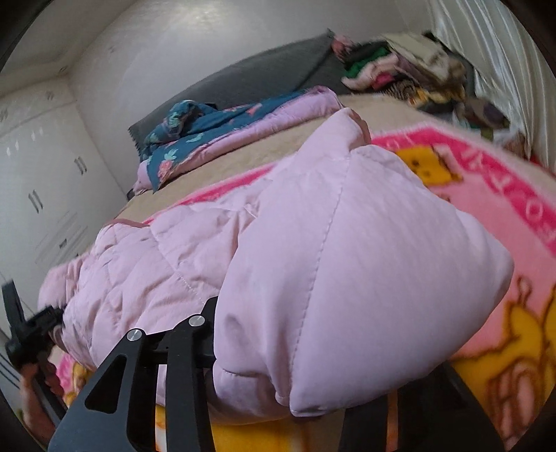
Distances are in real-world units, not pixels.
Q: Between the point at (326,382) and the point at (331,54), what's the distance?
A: The segment joining the point at (326,382) and the point at (331,54) has a length of 1.96 m.
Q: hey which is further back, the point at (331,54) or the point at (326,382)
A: Between the point at (326,382) and the point at (331,54), the one that lies farther from the camera is the point at (331,54).
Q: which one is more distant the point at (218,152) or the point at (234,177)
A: Comparing the point at (218,152) with the point at (234,177), the object at greater depth is the point at (218,152).
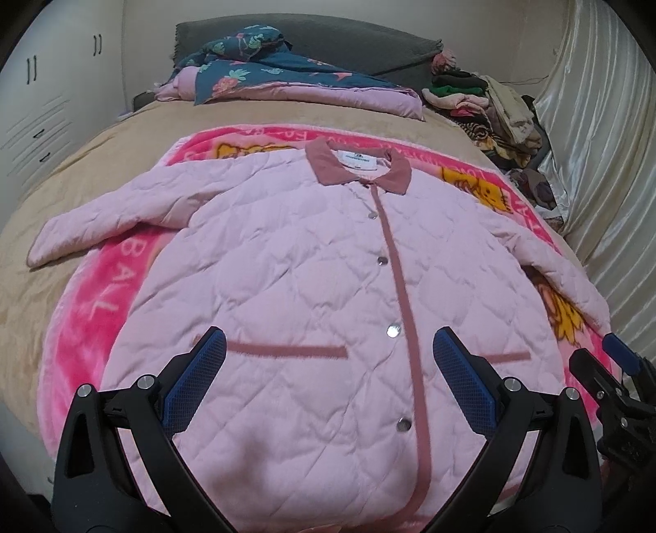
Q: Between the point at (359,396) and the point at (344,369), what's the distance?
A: The segment joining the point at (359,396) and the point at (344,369) has a length of 0.03 m.
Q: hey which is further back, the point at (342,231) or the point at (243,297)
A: Between the point at (243,297) and the point at (342,231), the one that lies farther from the camera is the point at (342,231).
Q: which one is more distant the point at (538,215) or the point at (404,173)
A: Comparing the point at (538,215) with the point at (404,173), the object at greater depth is the point at (538,215).
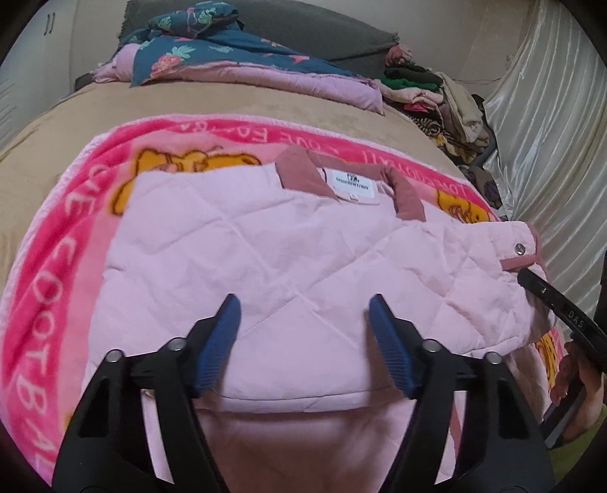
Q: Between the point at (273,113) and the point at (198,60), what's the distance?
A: The segment joining the point at (273,113) and the point at (198,60) has a length of 0.51 m.
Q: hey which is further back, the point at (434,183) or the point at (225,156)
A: Between the point at (225,156) and the point at (434,183), the one that lies farther from the camera is the point at (434,183).
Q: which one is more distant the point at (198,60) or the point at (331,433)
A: Comparing the point at (198,60) with the point at (331,433), the object at greater depth is the point at (198,60).
